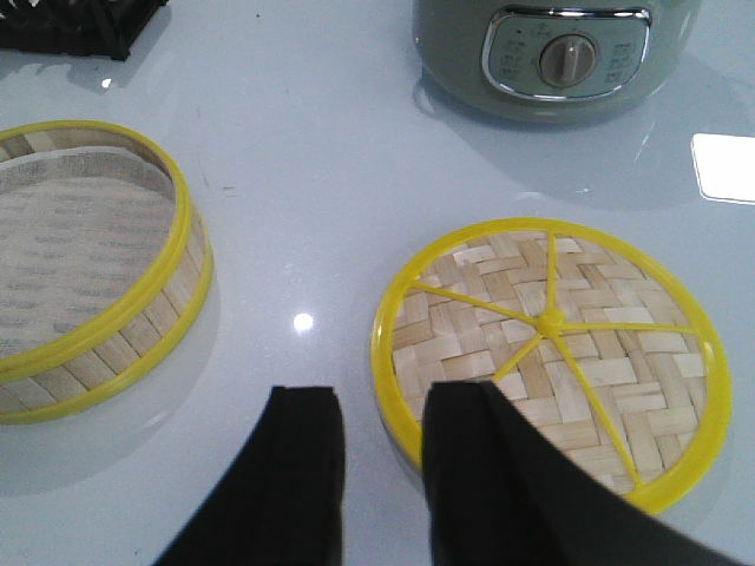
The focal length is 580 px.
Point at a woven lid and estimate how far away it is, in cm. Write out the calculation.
Pixel: (549, 309)
Endpoints: (375, 320), (729, 391)
Apparent span = √((729 - 375)² + (391 - 320)²) = 361 px
True span ≈ 21.8 cm
Distance = focal length · true span / apparent span = 580 · 21.8 / 361 = 35.0 cm
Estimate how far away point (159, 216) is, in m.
0.432
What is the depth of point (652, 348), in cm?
35.7
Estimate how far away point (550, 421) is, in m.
0.330
